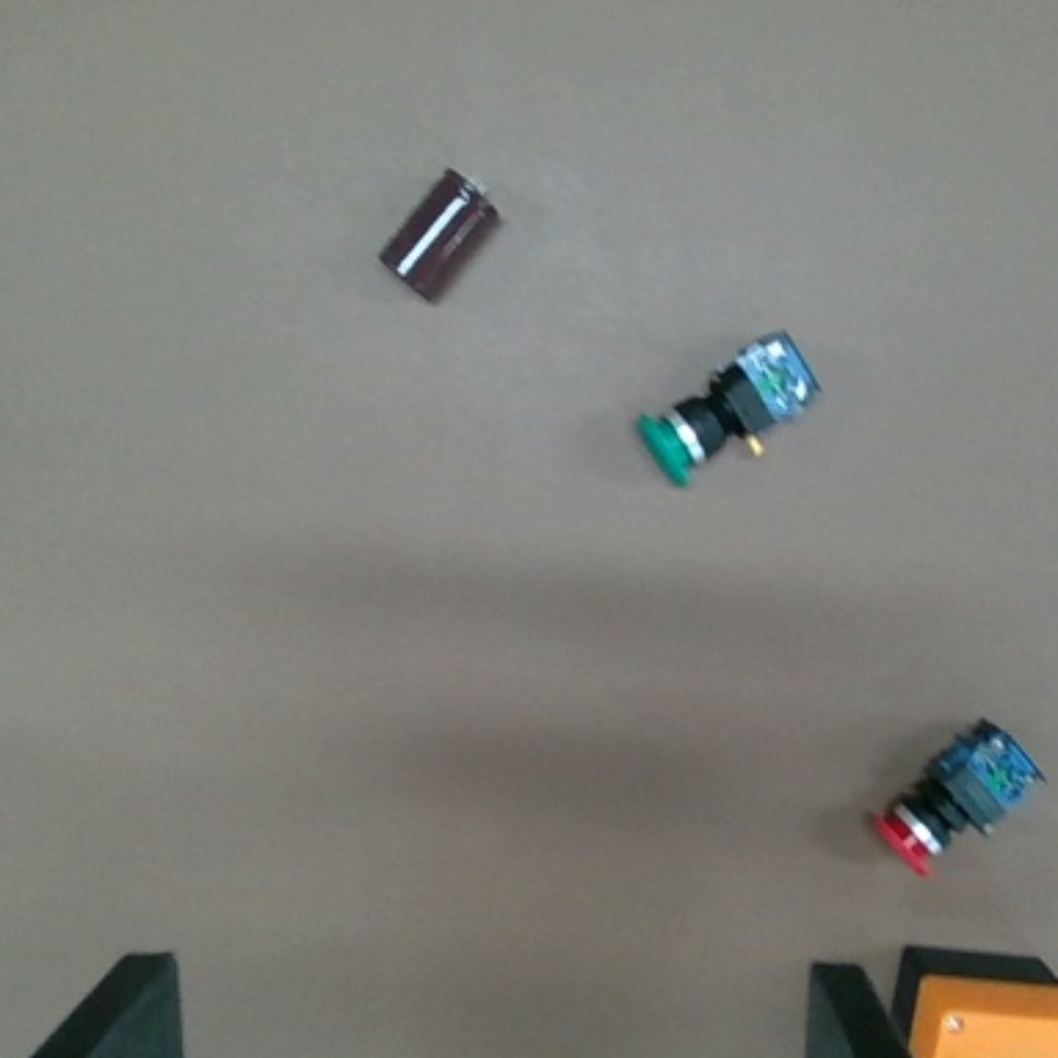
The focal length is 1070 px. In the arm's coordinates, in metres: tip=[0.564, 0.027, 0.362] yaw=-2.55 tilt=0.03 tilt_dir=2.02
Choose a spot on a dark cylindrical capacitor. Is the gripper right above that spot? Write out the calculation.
Dark cylindrical capacitor: at (451, 219)
Where the gripper would land: (547, 606)
Error right in the image ≈ -0.039 m
Error up in the image ≈ 0.177 m
Image right, in the arm's axes = (cos(yaw), sin(yaw)) = (cos(-2.55), sin(-2.55)) = (-0.830, -0.558)
Image up, in the arm's axes = (-sin(yaw), cos(yaw)) = (0.558, -0.830)
Move = error right · image right + error up · image up = -0.039 · (-0.830, -0.558) + 0.177 · (0.558, -0.830) = (0.131, -0.125) m
New position = tip + move = (0.564, 0.027) + (0.131, -0.125) = (0.695, -0.098) m
Length of the move = √(0.131² + (-0.125)²) = 0.181 m
Lined up (within 0.02 m)? 0.181 ≥ 0.02, so no
